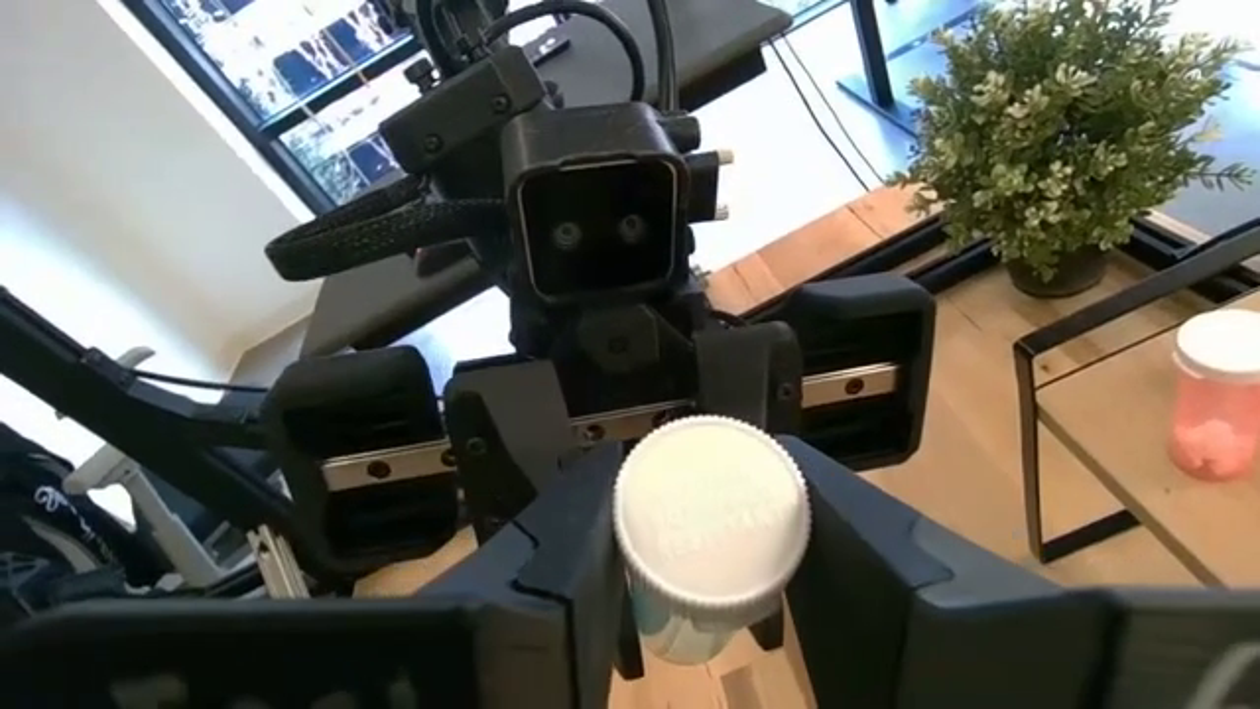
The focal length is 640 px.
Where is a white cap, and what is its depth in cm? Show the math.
Position in the image: (709, 516)
Endpoints: (618, 472), (798, 562)
Size in the image = √((798 − 618)² + (562 − 472)²) = 201 px
Actual size ≈ 2.6 cm
Depth = focal length × actual size / size in the image = 640 × 2.6 / 201 = 8.3 cm
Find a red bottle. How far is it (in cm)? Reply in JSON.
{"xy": [1211, 396], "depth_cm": 19.9}
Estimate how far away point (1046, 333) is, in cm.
25.6
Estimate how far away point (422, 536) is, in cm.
17.7
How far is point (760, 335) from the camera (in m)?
0.158
